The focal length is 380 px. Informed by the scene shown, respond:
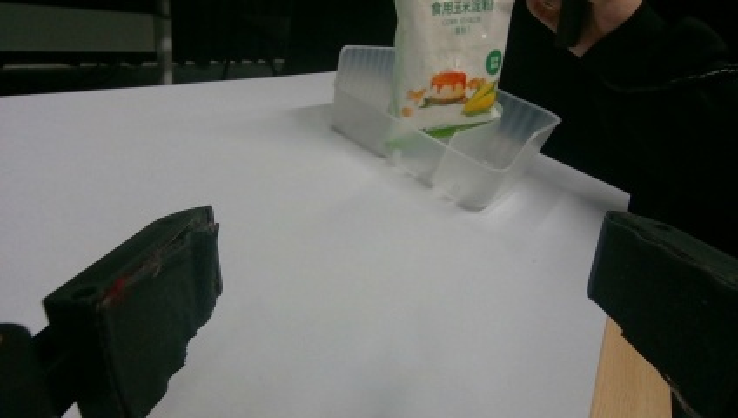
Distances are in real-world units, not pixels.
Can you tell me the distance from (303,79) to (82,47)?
53.20 inches

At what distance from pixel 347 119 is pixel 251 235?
21.5cm

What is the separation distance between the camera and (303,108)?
486mm

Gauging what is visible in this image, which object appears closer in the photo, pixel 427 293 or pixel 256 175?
pixel 427 293

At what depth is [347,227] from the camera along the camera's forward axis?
0.30 metres

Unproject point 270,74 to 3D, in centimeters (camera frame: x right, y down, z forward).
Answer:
(-64.8, -89.0, 247.7)

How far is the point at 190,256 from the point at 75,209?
22.4 centimetres

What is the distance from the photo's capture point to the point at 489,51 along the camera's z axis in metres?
0.40

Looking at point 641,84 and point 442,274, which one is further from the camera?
point 641,84

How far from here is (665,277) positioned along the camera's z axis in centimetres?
6.9

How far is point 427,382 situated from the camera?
0.21 metres

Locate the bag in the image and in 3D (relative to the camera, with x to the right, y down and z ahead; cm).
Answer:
(448, 61), at (8.1, -15.2, 38.9)

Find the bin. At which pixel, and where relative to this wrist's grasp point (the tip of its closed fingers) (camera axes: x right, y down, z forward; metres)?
[488, 148], offset (0.140, -0.083, 0.360)

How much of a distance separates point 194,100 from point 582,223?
0.46 metres

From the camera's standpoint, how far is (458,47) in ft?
1.27

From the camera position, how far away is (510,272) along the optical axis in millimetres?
313

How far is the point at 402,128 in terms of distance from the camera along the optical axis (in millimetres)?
390

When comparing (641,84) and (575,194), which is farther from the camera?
(575,194)

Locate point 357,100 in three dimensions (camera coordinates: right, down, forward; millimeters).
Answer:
(-13, -119, 413)
